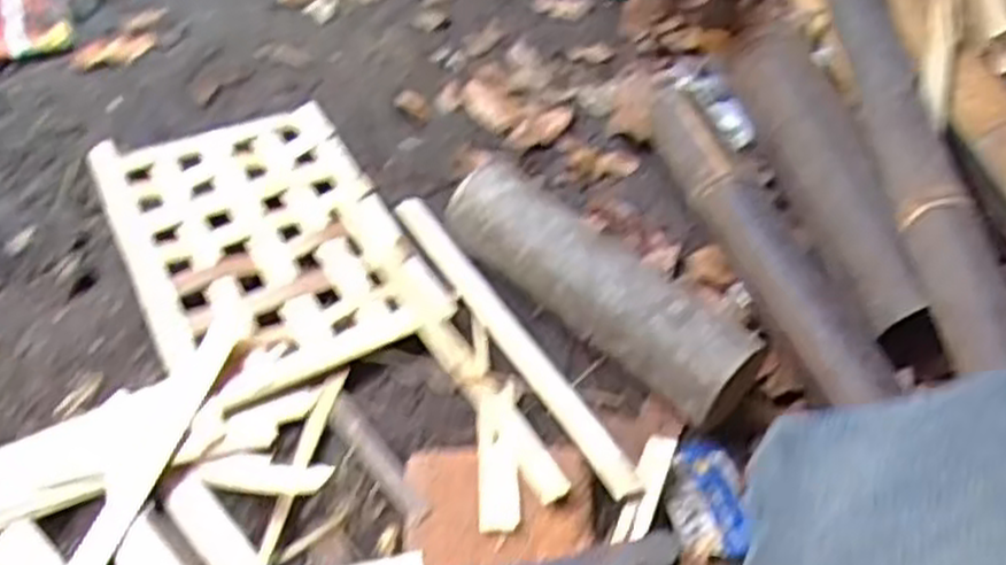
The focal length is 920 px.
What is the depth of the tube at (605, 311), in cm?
76.7
